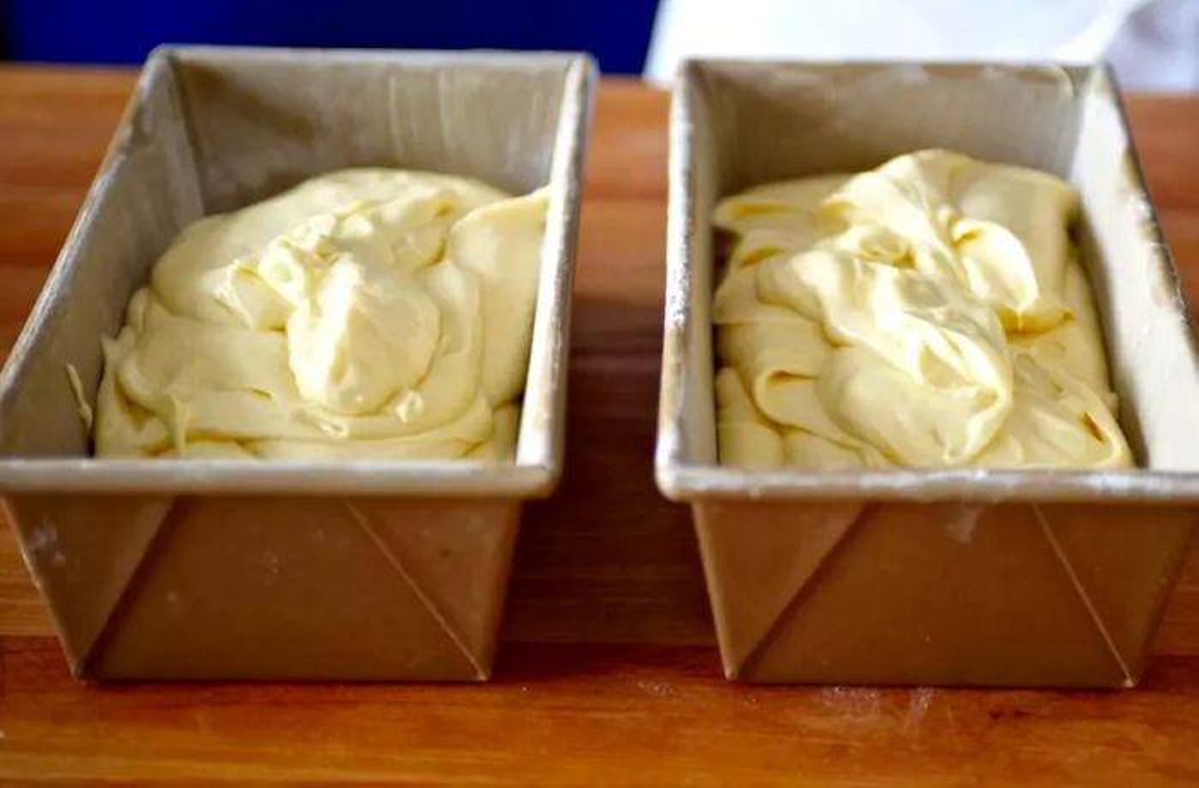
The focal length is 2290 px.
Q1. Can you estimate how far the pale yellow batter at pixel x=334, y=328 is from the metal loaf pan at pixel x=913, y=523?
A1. About 151 mm.

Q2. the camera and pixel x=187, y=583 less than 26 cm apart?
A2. No.

